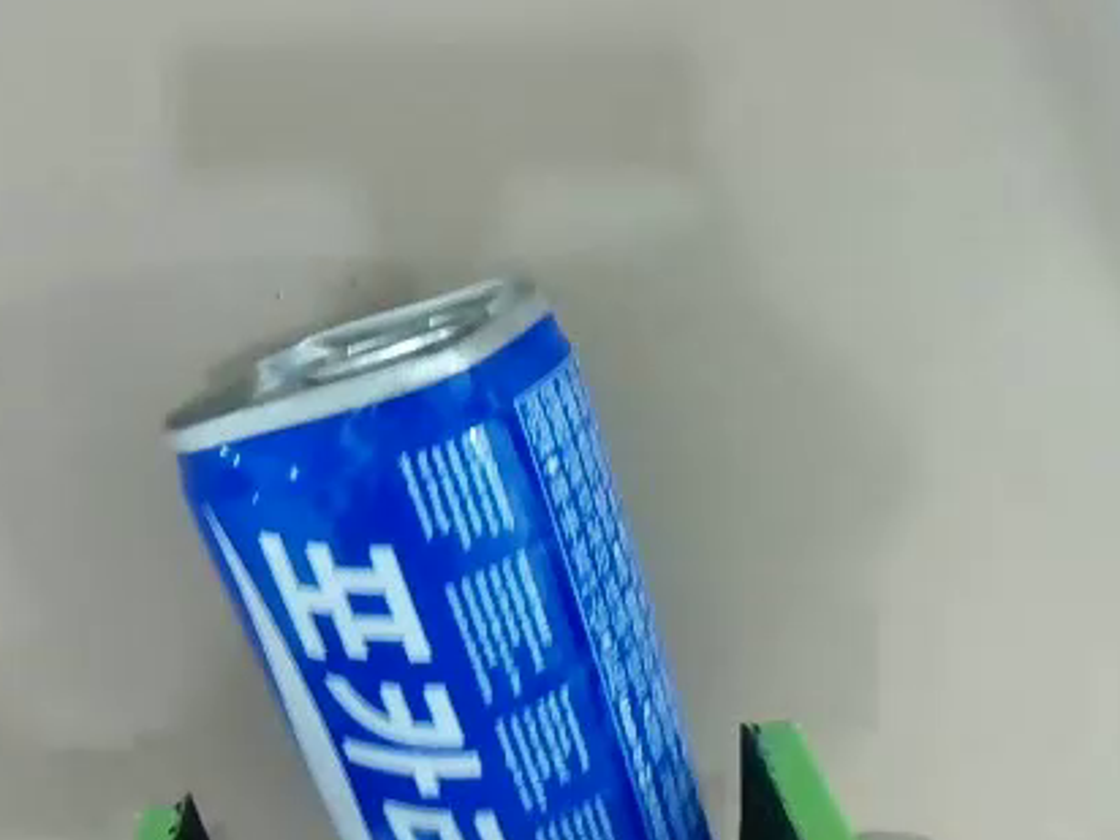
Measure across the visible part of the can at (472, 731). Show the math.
Actual size ≈ 4.6 cm
Endpoints: (315, 784), (666, 667)
Apparent size = √((666 - 315)² + (784 - 667)²) = 370 px
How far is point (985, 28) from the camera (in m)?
0.14
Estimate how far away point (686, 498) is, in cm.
15.7
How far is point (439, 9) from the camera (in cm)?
13.3
